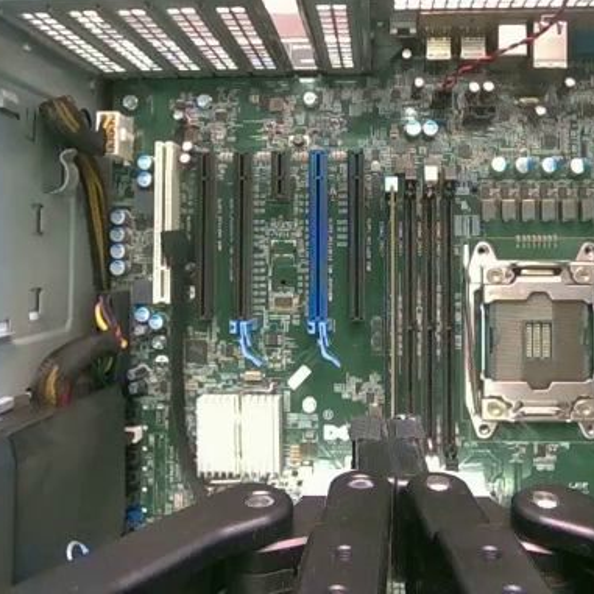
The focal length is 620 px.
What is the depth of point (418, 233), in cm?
32.8
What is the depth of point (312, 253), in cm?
32.4
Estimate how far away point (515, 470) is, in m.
0.322
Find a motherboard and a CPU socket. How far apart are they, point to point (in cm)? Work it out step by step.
Motherboard: at (403, 236), depth: about 32.8 cm
CPU socket: at (537, 360), depth: about 32.1 cm
Offset in the image plane: about 9.6 cm
Depth offset = 32.8 - 32.1 = 0.7 cm
Total distance = sqrt(offset in the image plane^2 + depth offset^2) = sqrt(9.6^2 + 0.7^2) = 9.6 cm
